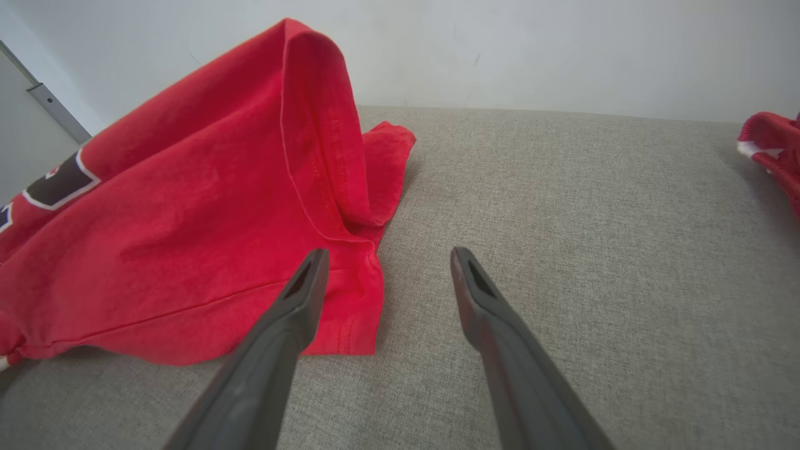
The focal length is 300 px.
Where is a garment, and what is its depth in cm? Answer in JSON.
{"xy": [159, 236], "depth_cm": 14.3}
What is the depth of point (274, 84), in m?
0.14
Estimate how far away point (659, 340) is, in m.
0.14
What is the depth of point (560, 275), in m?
0.16
